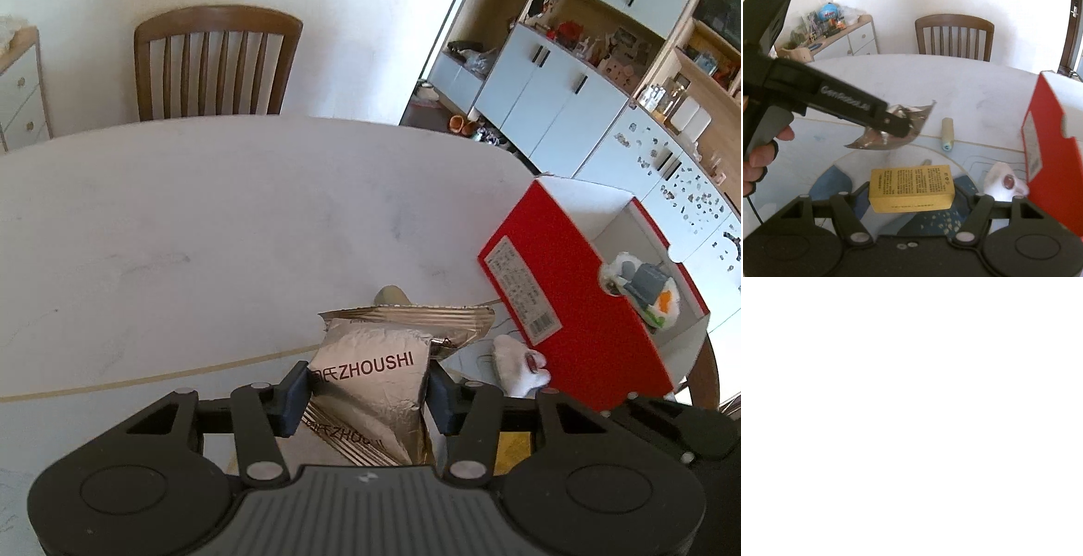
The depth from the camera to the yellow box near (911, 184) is 110 millimeters.
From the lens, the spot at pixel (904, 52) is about 1067 millimeters away.
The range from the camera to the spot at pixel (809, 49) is 549 millimeters.
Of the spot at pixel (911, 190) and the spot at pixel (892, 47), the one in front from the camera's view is the spot at pixel (911, 190).
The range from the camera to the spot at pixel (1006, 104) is 299 millimeters.
